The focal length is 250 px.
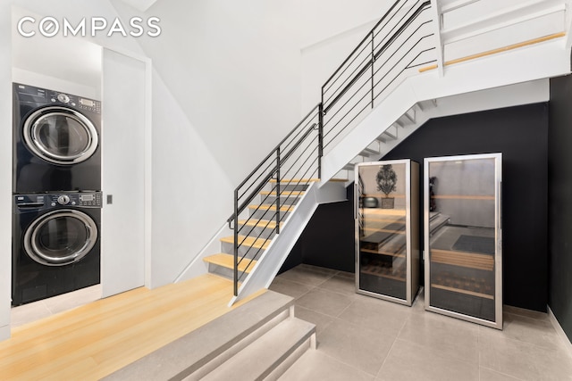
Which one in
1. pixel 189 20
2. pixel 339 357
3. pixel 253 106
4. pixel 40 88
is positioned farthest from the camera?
pixel 253 106

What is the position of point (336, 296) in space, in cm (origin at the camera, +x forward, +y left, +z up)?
(329, -66, -140)

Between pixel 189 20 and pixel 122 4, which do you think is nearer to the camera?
pixel 122 4

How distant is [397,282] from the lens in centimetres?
315

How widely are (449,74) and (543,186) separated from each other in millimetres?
1718

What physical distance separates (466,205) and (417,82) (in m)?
1.44

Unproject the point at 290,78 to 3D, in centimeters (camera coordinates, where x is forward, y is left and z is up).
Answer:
(452, -7, 203)

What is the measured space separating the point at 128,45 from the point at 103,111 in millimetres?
710

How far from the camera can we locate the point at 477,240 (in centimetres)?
270

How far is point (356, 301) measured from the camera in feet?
10.3

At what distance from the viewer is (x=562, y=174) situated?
2.33 m

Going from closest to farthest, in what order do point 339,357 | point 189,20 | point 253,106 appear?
point 339,357, point 189,20, point 253,106

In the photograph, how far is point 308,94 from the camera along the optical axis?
462 cm

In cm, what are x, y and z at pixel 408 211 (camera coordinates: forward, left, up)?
(301, -148, -26)

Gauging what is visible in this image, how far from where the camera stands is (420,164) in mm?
3469

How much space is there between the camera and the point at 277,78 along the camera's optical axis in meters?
4.26

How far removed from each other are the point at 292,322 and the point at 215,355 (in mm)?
804

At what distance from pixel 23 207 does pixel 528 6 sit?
4496mm

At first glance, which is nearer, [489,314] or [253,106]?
[489,314]

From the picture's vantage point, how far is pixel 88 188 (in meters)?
2.79

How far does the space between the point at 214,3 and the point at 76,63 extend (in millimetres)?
1770

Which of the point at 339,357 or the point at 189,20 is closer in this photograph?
the point at 339,357

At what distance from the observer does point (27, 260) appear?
7.85ft
